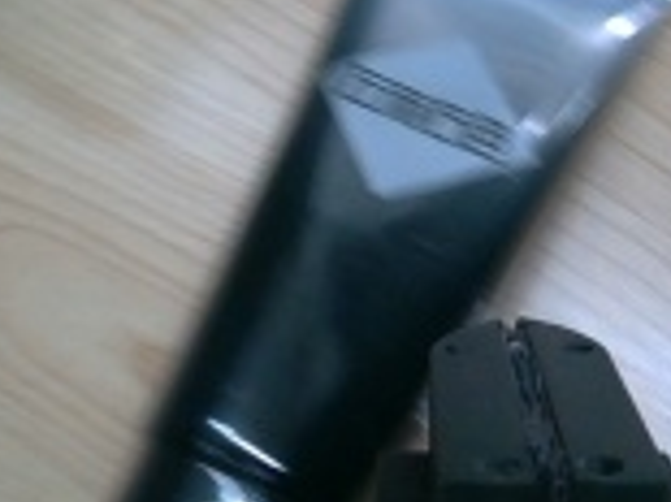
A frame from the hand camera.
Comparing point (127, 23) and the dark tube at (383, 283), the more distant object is point (127, 23).
